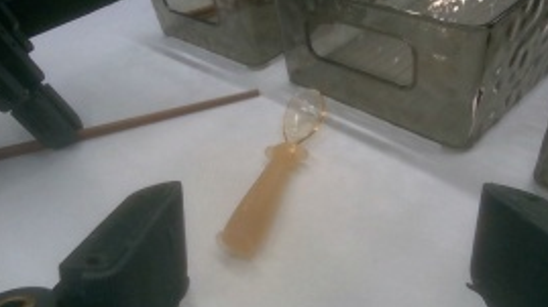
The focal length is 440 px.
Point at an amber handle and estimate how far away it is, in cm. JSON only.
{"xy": [249, 224], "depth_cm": 22.6}
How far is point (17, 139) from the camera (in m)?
0.34
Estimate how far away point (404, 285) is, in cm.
19.9
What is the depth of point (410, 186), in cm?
24.2
